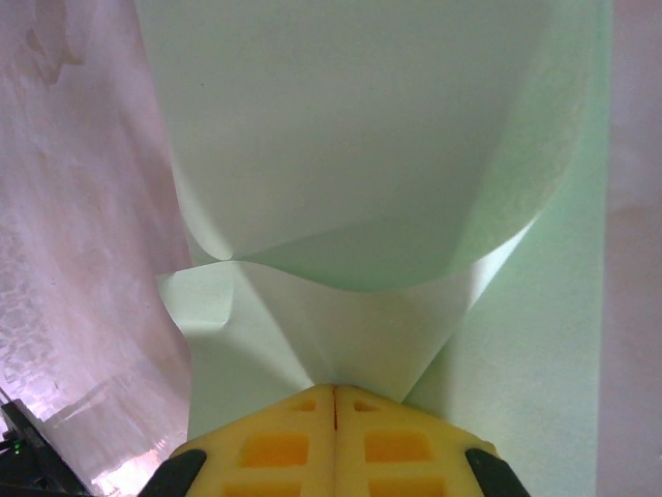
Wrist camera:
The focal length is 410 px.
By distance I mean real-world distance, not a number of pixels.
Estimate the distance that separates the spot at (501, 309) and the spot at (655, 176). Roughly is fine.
1 in
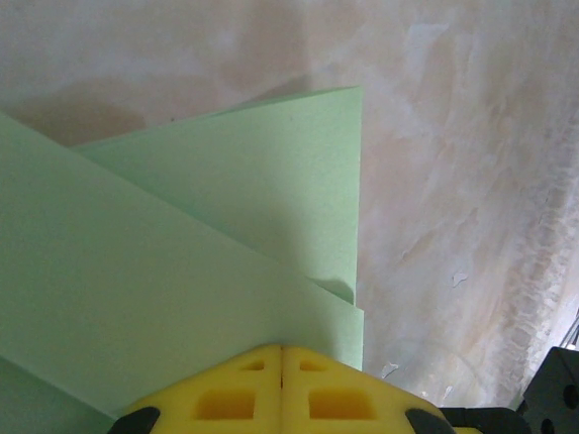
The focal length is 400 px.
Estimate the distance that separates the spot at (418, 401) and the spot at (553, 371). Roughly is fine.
3 in
